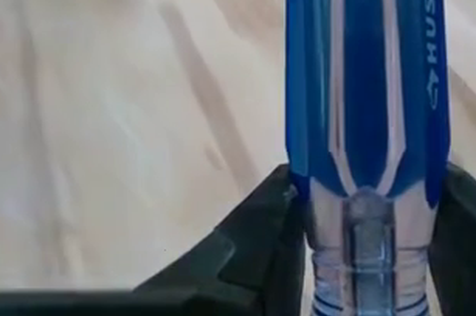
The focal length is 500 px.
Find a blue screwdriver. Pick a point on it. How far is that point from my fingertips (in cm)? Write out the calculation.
Where the fingertips would meet: at (361, 189), depth ≈ 10.9 cm
Blue screwdriver: at (360, 31), depth ≈ 8.0 cm
Forward = object depth - fingertip depth = 8.0 - 10.9 = -2.9 cm
Right of the fingertips ≈ -0.3 cm
Down from the fingertips ≈ -3.0 cm
Total distance = sqrt(forward^2 + right^2 + down^2) = sqrt((-2.9)^2 + (-0.3)^2 + (-3.0)^2) = 4.2 cm
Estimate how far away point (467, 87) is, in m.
0.35
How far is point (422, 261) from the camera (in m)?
0.09
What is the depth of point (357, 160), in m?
0.08
